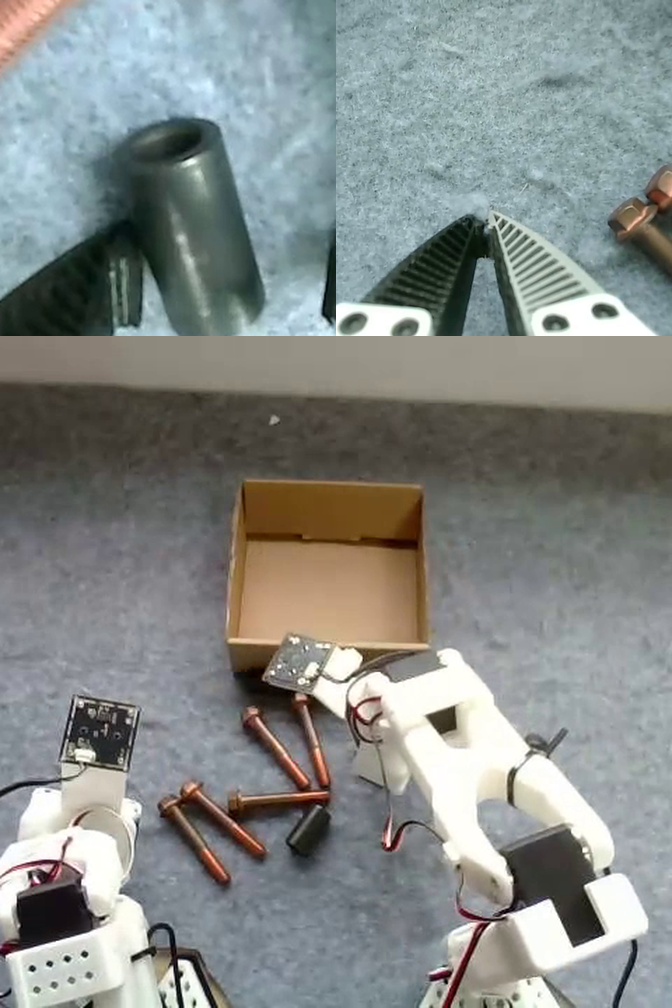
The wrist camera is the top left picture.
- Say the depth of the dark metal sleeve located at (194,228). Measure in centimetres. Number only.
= 10.1
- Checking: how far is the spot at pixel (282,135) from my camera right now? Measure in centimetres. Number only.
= 11.2
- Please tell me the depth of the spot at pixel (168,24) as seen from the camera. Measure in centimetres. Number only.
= 10.4
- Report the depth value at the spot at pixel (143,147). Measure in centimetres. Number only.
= 10.8
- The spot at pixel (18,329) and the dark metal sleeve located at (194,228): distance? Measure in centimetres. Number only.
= 2.9
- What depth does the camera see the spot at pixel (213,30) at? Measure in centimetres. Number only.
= 10.4
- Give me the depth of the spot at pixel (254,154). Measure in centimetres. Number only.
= 11.4
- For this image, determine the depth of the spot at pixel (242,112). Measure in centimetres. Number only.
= 11.0
